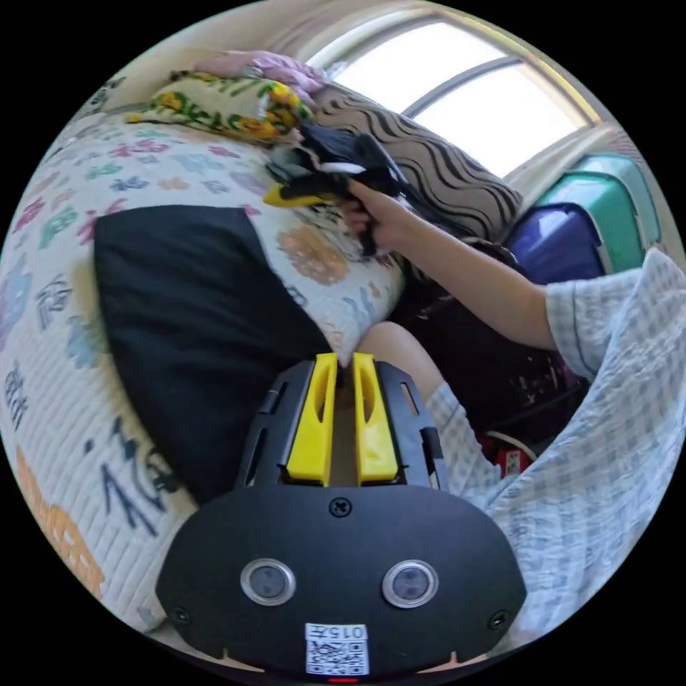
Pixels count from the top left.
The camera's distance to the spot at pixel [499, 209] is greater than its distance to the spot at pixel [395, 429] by 41.9 cm.
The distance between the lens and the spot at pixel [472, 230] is 58.1 cm.
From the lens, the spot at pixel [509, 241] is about 54.2 cm away.
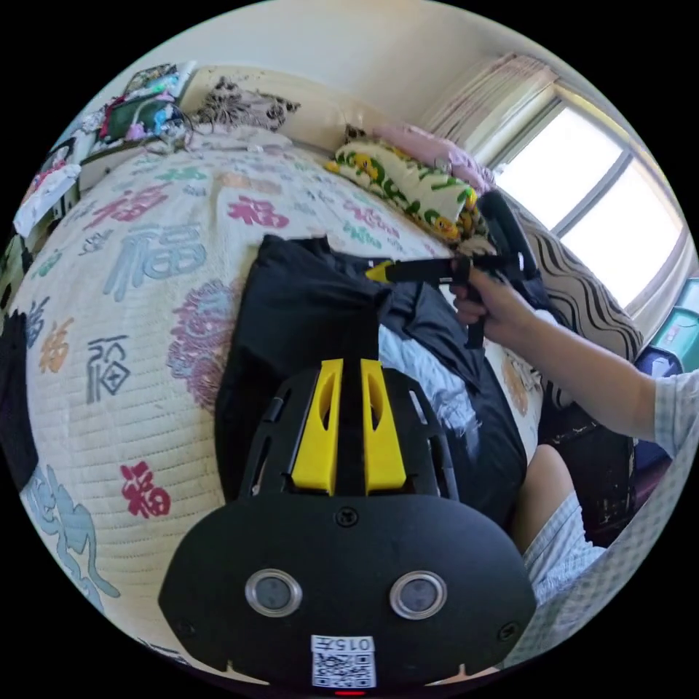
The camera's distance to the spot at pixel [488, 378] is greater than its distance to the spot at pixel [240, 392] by 20.5 cm.
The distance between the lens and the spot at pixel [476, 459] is 23.9 cm.
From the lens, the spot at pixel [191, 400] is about 12.9 cm away.
